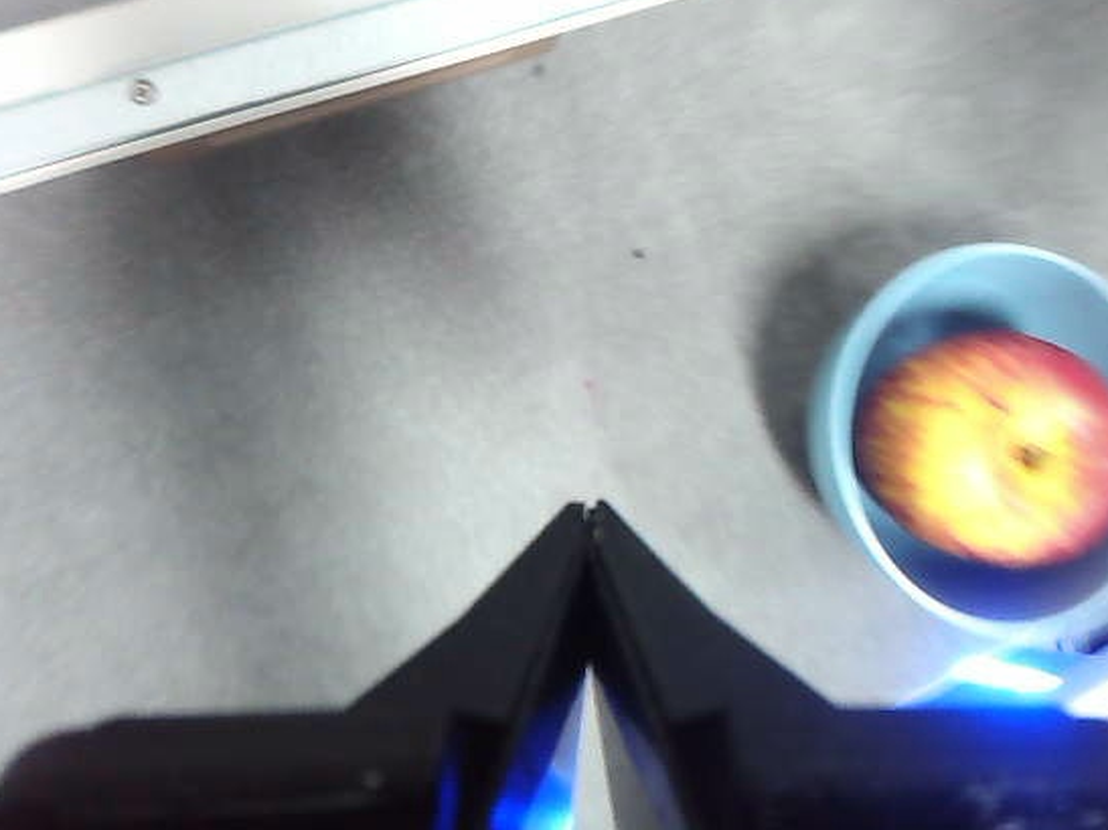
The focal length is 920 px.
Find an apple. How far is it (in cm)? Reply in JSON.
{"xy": [997, 444], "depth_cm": 26.7}
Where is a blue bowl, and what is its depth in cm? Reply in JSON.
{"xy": [983, 284], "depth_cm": 30.6}
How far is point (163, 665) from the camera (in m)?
0.274
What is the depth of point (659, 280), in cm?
31.9
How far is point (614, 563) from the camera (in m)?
0.108
